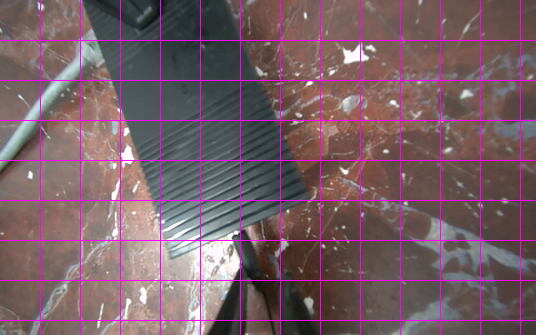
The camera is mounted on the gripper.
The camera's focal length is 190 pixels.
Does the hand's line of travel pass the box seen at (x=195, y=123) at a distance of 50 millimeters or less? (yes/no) No
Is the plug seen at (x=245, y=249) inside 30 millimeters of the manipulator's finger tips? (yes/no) Yes
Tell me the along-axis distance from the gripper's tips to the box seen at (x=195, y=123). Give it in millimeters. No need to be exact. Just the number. 22
